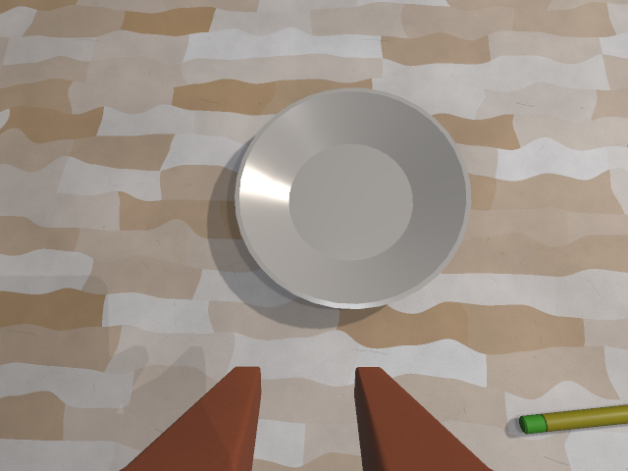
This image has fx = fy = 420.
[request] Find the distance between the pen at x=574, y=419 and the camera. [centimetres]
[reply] About 23.4 cm.
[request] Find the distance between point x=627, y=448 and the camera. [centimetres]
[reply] About 23.7 cm.
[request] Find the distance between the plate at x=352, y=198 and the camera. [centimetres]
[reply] About 28.2 cm.
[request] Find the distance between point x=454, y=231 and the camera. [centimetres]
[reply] About 25.6 cm.
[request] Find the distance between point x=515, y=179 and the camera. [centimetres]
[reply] About 28.3 cm.
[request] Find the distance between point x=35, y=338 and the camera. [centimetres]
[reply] About 27.5 cm.
